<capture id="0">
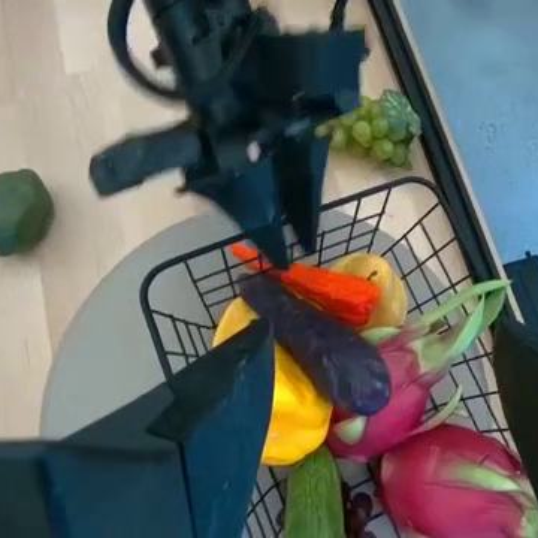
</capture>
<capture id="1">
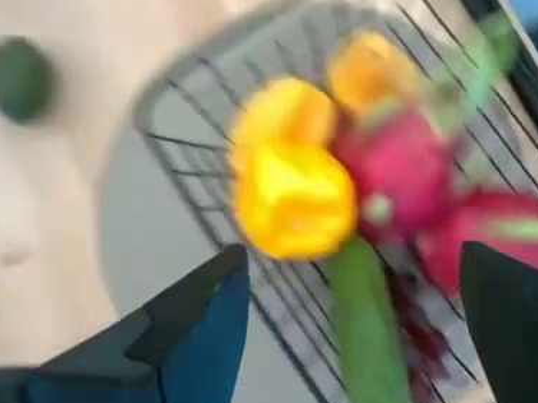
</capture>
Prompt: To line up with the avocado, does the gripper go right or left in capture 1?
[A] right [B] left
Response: B

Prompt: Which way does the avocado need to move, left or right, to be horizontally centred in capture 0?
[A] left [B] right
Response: B

